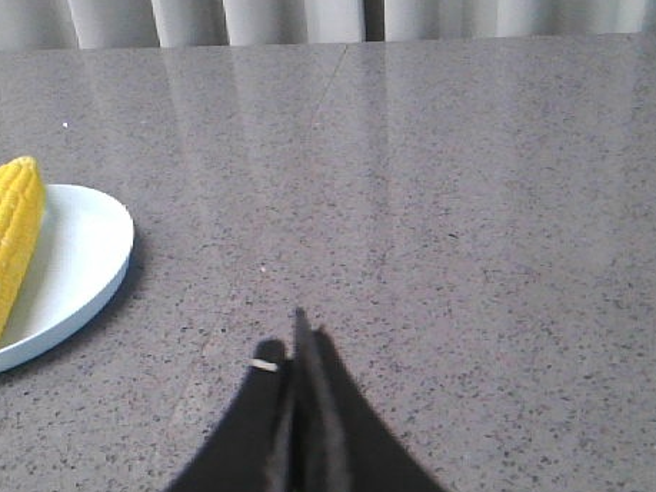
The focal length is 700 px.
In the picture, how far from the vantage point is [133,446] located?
321 millimetres

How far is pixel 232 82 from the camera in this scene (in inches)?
26.86

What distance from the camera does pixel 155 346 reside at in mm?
375

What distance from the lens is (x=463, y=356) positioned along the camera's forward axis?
0.353 meters

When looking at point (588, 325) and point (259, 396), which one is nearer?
point (259, 396)

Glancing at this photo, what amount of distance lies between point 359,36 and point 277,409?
71.3 centimetres

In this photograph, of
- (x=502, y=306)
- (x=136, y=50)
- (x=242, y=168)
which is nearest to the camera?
(x=502, y=306)

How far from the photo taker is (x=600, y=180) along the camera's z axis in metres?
0.476

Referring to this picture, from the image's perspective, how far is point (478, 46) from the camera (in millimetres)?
706

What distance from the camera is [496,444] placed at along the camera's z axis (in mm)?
310

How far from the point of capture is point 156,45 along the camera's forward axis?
2.738 ft

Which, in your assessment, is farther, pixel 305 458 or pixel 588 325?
pixel 588 325

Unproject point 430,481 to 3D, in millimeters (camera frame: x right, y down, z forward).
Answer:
(11, 24, 76)

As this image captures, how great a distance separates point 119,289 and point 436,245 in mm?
193

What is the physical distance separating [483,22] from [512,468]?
1.800ft

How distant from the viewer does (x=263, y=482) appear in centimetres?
7.5

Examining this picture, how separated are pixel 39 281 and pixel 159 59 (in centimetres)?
40.0

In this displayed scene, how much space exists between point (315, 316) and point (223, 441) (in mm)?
302

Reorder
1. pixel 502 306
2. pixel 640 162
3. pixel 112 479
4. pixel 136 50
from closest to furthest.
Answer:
pixel 112 479 → pixel 502 306 → pixel 640 162 → pixel 136 50

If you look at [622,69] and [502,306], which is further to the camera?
[622,69]

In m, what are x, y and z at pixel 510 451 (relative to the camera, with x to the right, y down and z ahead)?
(0.076, 0.085, 0.307)

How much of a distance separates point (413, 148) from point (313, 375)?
45.3 centimetres

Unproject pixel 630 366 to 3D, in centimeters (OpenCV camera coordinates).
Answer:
(13.9, 5.5, 34.0)
